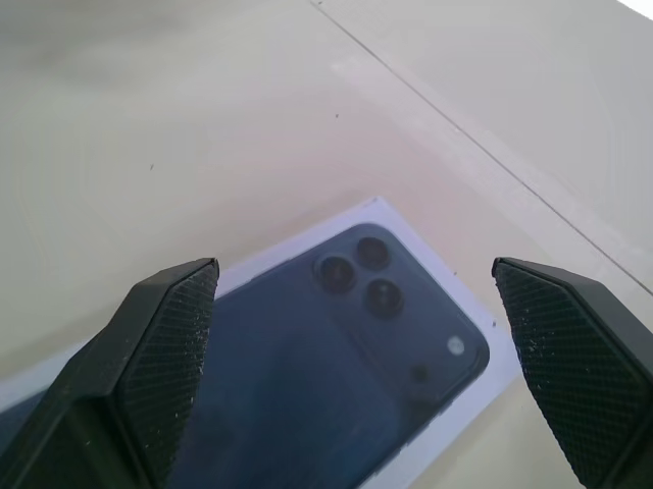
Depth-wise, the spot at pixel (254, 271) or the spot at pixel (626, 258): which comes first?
The spot at pixel (254, 271).
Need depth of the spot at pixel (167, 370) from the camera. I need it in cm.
7.0 cm.
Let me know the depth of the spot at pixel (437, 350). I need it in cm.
14.4 cm.
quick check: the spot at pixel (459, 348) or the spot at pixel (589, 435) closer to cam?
The spot at pixel (589, 435).
